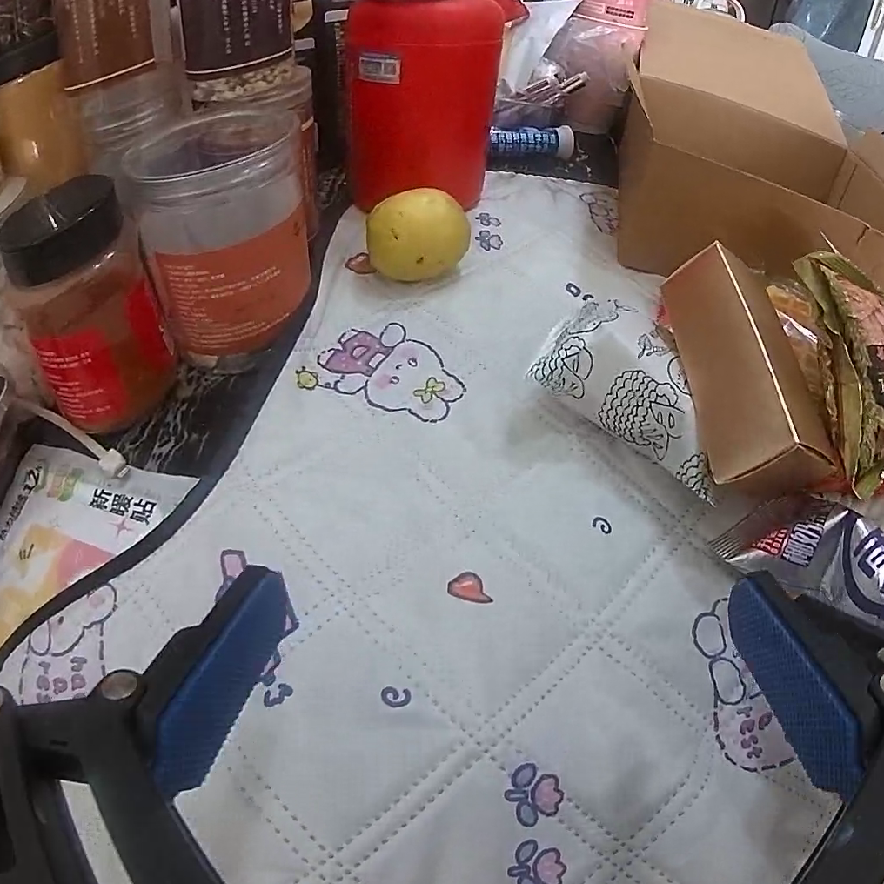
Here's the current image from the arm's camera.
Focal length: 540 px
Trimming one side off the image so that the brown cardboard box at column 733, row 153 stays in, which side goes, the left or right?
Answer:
left
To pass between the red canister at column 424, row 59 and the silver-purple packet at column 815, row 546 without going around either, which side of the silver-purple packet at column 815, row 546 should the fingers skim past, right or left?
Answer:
left
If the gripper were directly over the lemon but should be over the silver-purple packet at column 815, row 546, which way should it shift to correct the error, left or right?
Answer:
right
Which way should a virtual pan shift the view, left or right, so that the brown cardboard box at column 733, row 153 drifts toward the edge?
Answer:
left
